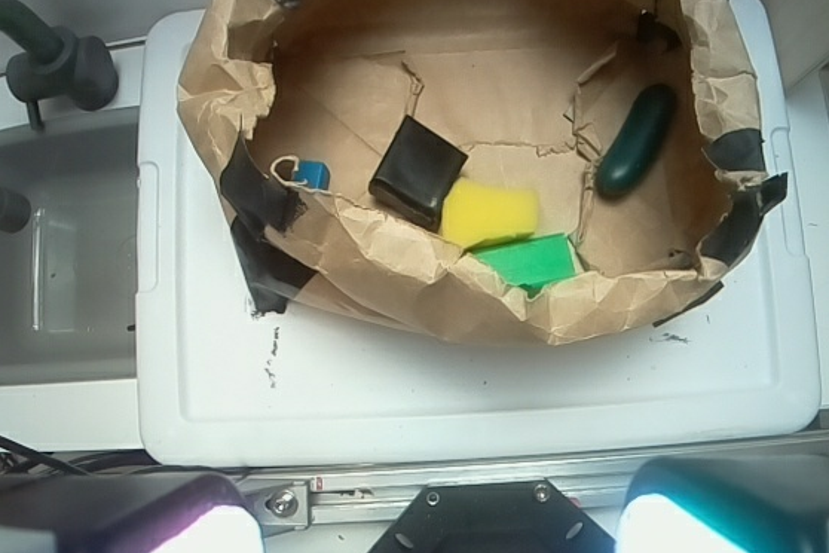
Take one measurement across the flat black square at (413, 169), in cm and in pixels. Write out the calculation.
True size ≈ 4.0 cm
Endpoints: (384, 154), (449, 189)
Size in pixels = √((449 − 384)² + (189 − 154)²) = 74 px
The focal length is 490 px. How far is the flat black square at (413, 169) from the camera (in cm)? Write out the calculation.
Distance from the camera = focal length × true size / size in pixels = 490 × 4.0 / 74 = 26.5 cm
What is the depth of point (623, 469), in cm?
27.2
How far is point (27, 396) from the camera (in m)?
0.286
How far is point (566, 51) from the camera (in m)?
0.293
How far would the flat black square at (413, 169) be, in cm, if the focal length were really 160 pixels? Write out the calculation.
Distance from the camera = focal length × true size / size in pixels = 160 × 4.0 / 74 = 8.6 cm
